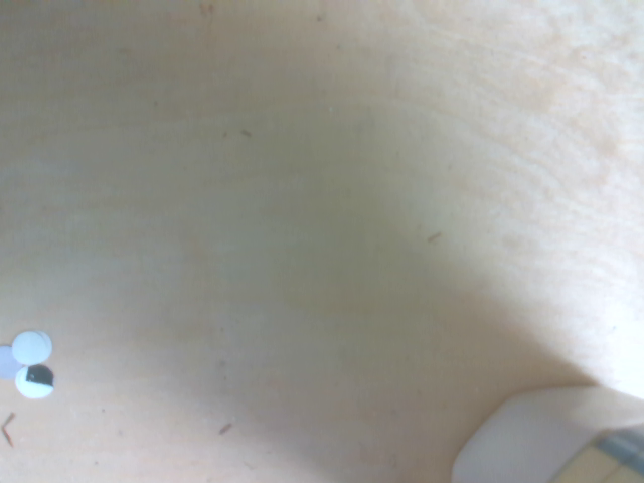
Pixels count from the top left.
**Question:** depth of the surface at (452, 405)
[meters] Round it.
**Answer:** Roughly 0.16 m.

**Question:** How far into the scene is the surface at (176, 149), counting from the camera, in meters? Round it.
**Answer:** Roughly 0.15 m.

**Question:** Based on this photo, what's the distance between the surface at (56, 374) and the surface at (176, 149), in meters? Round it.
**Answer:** Roughly 0.06 m.

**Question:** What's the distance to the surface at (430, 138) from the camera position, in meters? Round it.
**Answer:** Roughly 0.15 m.

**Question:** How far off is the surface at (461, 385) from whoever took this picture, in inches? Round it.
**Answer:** Roughly 6 in.

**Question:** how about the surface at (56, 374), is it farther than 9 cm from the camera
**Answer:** Yes.

